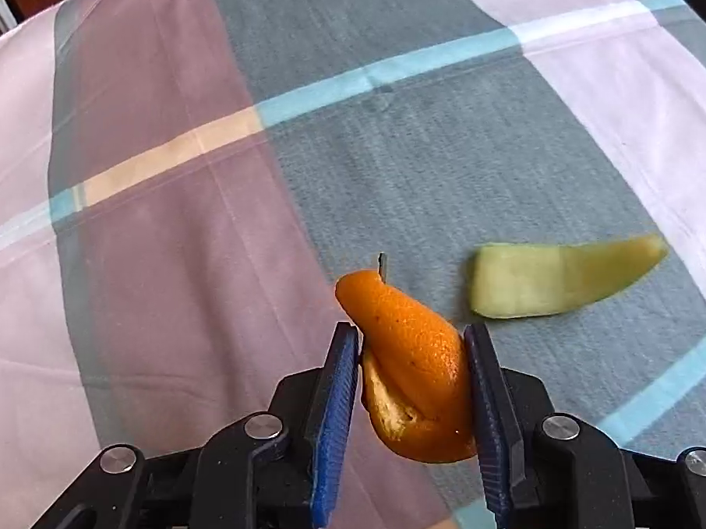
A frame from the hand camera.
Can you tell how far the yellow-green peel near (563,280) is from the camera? Roughly 19.7 centimetres
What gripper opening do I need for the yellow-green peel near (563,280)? Roughly 2.9 centimetres
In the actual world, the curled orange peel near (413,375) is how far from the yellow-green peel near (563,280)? Roughly 11.7 centimetres
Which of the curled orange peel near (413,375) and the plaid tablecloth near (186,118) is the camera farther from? The plaid tablecloth
